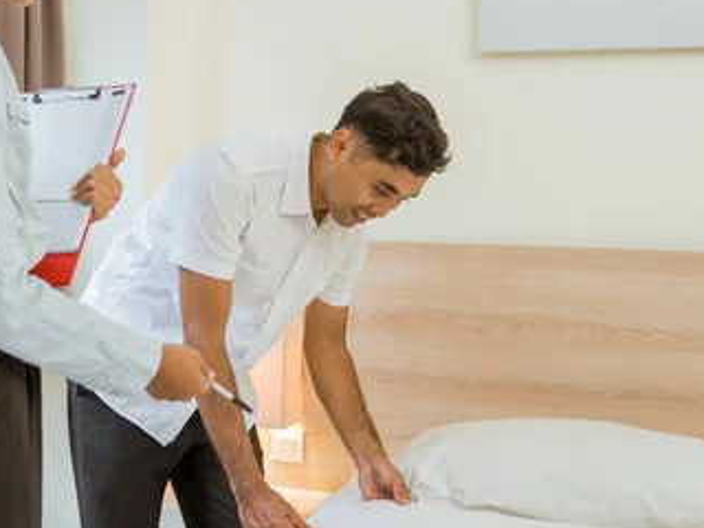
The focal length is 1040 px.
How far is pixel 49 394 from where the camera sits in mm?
2443

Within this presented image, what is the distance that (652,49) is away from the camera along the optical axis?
2.41m

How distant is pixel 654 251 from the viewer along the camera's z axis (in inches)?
93.3

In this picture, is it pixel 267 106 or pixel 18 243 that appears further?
pixel 267 106

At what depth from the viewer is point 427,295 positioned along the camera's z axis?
2.49 metres

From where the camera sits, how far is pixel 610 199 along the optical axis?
2449 mm

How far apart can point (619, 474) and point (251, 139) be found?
90cm

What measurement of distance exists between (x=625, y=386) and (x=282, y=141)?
104 centimetres

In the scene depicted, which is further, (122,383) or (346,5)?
(346,5)

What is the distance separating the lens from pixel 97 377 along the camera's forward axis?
1.02 m

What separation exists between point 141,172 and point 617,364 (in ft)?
3.82

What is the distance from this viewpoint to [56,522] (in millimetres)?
2448

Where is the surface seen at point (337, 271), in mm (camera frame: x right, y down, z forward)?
(-28, 14, 1948)

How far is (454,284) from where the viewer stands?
8.12 feet

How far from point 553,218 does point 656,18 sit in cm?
51

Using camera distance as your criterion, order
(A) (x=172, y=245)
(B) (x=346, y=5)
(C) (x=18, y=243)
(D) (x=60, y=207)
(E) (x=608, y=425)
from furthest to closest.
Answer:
(B) (x=346, y=5) → (E) (x=608, y=425) → (A) (x=172, y=245) → (D) (x=60, y=207) → (C) (x=18, y=243)

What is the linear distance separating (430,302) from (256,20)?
34.6 inches

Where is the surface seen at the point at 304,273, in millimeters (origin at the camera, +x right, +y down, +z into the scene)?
(-85, 17, 1840)

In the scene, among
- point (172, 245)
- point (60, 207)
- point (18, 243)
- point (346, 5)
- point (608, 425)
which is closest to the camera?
point (18, 243)

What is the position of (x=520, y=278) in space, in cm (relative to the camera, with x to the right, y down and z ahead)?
(39, 3, 244)

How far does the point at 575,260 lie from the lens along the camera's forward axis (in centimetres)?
240

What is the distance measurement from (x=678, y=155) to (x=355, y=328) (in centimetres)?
84

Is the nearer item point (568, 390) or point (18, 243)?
point (18, 243)
